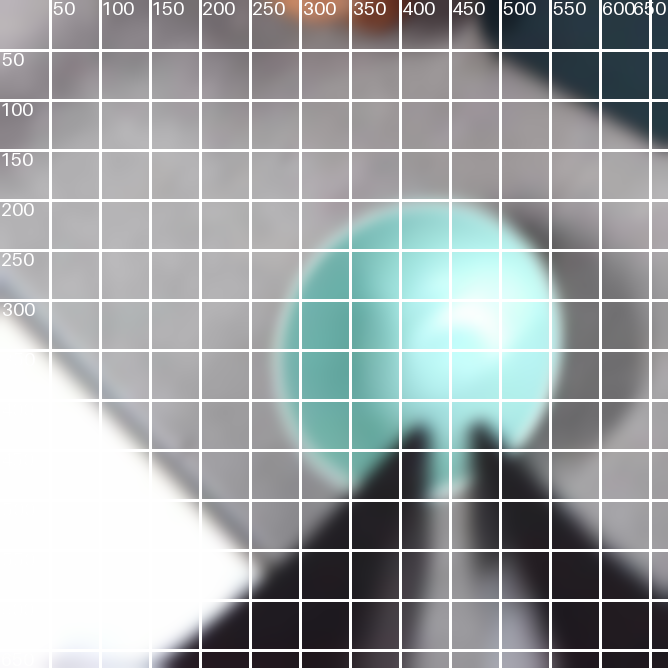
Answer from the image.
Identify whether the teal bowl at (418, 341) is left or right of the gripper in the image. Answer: The teal bowl at (418, 341)? left.
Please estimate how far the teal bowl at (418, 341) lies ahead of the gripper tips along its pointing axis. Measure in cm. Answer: The teal bowl at (418, 341) is 22.3 centimetres ahead.
